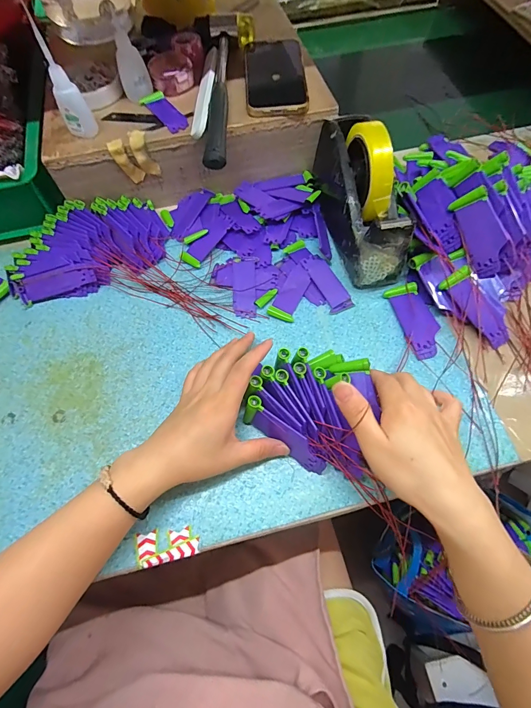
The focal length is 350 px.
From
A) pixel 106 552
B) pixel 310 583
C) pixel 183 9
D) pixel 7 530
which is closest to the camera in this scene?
pixel 106 552

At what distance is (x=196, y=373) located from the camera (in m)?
0.346

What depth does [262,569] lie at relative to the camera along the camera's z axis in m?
0.431

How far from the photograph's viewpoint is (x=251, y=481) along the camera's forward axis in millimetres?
327

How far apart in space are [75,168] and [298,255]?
0.930ft

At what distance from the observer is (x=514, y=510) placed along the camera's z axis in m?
0.705

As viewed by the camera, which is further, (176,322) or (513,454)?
(176,322)

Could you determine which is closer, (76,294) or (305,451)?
(305,451)

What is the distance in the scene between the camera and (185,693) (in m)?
0.323

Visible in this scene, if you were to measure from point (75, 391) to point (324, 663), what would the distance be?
0.379 metres

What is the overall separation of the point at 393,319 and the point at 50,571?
38.1 centimetres

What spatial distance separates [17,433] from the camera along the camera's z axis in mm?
352

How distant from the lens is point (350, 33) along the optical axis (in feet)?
2.422

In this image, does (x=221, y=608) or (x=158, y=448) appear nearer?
(x=158, y=448)

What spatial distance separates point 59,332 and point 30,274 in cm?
7.9

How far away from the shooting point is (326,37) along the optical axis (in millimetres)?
742

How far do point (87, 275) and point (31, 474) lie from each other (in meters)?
0.219

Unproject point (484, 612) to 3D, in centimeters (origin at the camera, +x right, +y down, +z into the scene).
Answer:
(14.9, 17.6, 24.1)

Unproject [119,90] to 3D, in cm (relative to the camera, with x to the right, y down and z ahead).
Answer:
(-17.9, -32.3, 43.4)

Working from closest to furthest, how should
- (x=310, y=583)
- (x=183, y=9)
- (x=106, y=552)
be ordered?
(x=106, y=552) → (x=310, y=583) → (x=183, y=9)

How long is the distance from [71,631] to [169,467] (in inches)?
12.61

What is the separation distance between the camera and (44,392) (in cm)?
37.0

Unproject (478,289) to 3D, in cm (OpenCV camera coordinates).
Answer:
(22.7, -6.9, 37.8)
